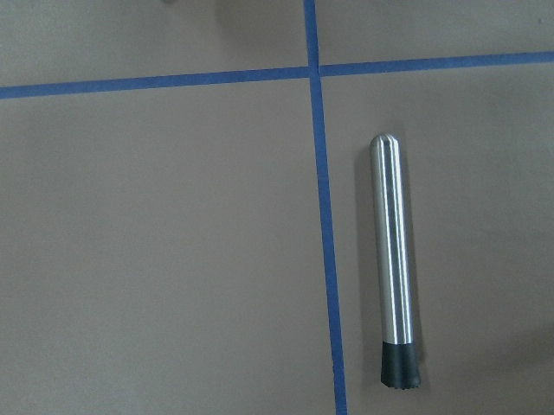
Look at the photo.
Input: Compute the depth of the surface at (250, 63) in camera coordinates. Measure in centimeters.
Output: 34.8 cm
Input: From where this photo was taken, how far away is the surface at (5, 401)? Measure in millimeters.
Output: 339 mm
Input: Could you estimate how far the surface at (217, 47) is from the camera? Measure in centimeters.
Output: 34.7 cm
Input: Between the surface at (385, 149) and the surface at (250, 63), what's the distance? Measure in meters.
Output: 0.137 m
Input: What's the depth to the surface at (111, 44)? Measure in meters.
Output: 0.344 m
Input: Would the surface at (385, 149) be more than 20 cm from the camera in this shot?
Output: yes
